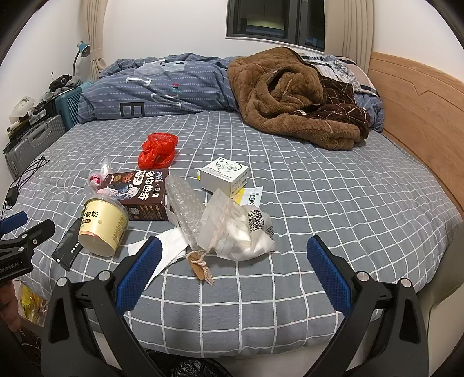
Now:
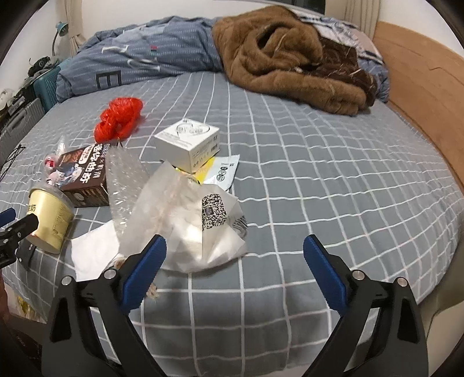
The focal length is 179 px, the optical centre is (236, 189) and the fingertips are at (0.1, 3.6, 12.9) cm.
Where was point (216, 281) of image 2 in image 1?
[255, 269]
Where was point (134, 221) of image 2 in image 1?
[206, 226]
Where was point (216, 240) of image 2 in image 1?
[259, 238]
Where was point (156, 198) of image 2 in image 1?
[219, 212]
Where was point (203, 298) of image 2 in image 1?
[247, 280]
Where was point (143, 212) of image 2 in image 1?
[211, 220]
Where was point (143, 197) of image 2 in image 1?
[210, 211]
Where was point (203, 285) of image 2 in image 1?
[246, 272]
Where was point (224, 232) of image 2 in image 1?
[261, 234]
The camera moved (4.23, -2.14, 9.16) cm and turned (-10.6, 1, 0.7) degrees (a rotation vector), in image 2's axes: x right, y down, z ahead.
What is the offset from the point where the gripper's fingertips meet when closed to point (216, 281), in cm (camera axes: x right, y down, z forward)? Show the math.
Match in image 1: (255, 269)
Lens distortion: large, but it mostly cancels out here
With the camera's turn undone = (255, 269) rotated by (10.6, -1, -0.7) degrees = (251, 232)
Parallax in y = 232 − 281 = -49 px
Pixels from centre = 232 − 189 = 43 px
Depth = (focal length × move down − pixels from centre × move ahead) ÷ parallax = (179 × (-2.14) − 43 × 9.16) ÷ (-49) = (-383.06 − 393.88) ÷ (-49) = -776.94 ÷ (-49) = 15.9 cm
Right of the camera ≈ -2.0 cm
Down from the camera ≈ 9.1 cm
From the fingertips = (right, down, depth) − fingertips = (-2.0, 9.1, 15.9) − (0.1, 3.6, 12.9) = (-2.1, 5.5, 3.0) cm
Between the fingers? no
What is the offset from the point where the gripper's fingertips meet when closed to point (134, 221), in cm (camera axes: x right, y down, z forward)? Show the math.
Match in image 1: (206, 226)
Lens distortion: too large to triangulate
Estimated depth ≈ 13.4 cm
Right of the camera ≈ -8.7 cm
Down from the camera ≈ 2.8 cm
From the fingertips = (right, down, depth) − fingertips = (-8.7, 2.8, 13.4) − (0.1, 3.6, 12.9) = (-8.8, -0.8, 0.5) cm
Between the fingers? no
